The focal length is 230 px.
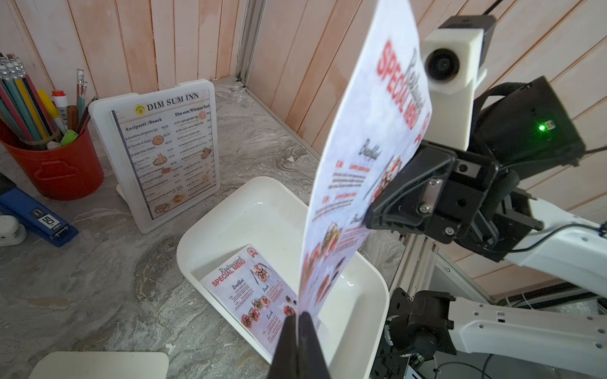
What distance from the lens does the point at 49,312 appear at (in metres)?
0.303

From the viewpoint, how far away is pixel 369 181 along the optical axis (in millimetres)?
116

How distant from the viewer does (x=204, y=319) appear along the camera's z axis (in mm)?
369

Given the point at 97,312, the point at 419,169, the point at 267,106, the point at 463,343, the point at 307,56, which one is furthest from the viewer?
the point at 267,106

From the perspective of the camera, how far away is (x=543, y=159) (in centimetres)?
20.2

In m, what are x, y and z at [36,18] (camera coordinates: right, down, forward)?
(-0.416, -0.250, 0.355)

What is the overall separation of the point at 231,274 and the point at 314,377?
347 millimetres

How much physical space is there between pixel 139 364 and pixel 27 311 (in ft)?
0.519

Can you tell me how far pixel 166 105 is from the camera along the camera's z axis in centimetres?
31.9

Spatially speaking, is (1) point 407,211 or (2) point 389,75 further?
(1) point 407,211

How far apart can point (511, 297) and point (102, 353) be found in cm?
86.9

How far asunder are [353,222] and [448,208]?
9.6cm

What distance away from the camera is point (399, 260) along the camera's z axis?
60.3 centimetres

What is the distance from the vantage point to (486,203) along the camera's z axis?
0.602 feet

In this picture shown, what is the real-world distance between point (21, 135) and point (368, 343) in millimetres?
590

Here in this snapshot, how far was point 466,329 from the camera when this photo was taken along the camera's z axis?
1.172 ft

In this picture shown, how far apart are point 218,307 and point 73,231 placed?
0.840ft

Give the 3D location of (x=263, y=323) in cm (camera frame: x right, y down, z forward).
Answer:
(-6.0, 18.8, 34.7)

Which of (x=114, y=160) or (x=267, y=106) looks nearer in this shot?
(x=114, y=160)

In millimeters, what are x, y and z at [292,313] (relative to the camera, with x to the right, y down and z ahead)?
(-19, 199, 400)

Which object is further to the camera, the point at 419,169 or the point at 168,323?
the point at 168,323

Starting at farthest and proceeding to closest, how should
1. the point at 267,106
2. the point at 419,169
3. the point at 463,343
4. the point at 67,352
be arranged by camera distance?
the point at 267,106, the point at 463,343, the point at 67,352, the point at 419,169

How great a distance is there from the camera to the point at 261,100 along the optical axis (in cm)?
79.0
